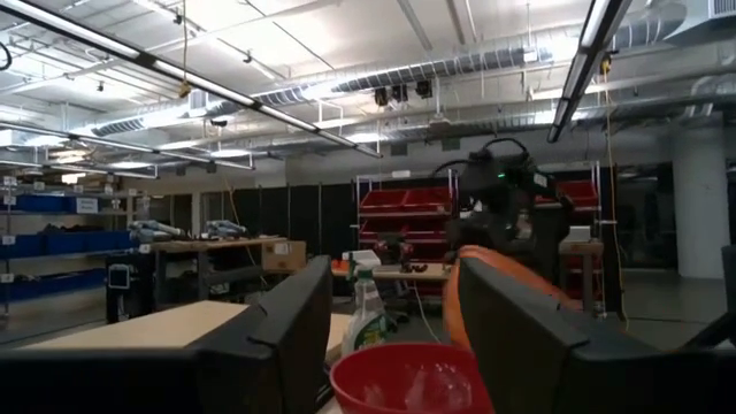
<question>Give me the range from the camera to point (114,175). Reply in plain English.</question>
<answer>It's roughly 5.56 m from the lens.</answer>
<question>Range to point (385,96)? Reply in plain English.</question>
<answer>I'd estimate 4.31 m.</answer>
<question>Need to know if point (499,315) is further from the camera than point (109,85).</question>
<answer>Nope.</answer>
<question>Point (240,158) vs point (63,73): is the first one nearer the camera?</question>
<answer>Nope.</answer>
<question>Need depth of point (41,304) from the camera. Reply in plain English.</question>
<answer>Around 4.11 m.</answer>
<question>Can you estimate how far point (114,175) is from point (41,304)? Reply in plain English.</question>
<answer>Around 2.15 m, point to point.</answer>
